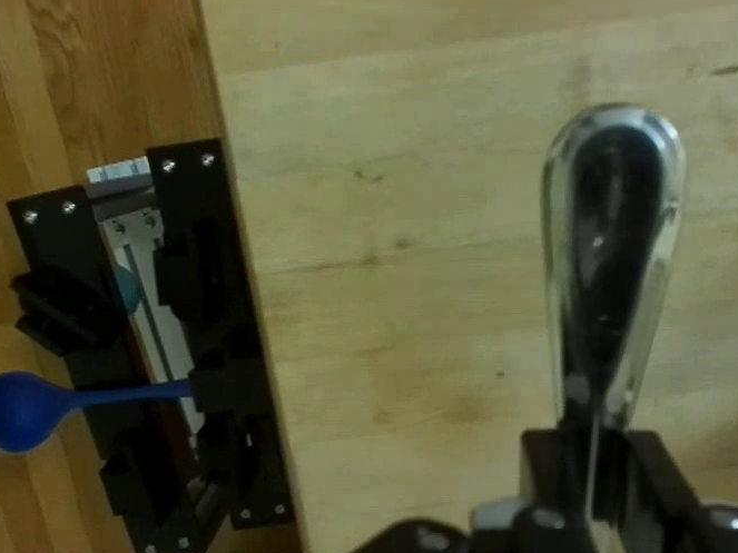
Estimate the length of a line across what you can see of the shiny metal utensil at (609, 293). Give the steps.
Physical span ≈ 2.1 cm
Endpoints: (549, 287), (663, 300)
Apparent span = √((663 − 549)² + (300 − 287)²) = 115 px
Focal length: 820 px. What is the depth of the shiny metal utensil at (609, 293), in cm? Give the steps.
Depth = focal length × physical span / apparent span = 820 × 2.1 / 115 = 15.0 cm
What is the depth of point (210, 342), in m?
0.858
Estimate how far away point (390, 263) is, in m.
0.207
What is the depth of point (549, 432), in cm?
16.4
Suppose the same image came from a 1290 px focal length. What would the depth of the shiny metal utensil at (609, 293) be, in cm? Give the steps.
Depth = focal length × physical span / apparent span = 1290 × 2.1 / 115 = 23.6 cm
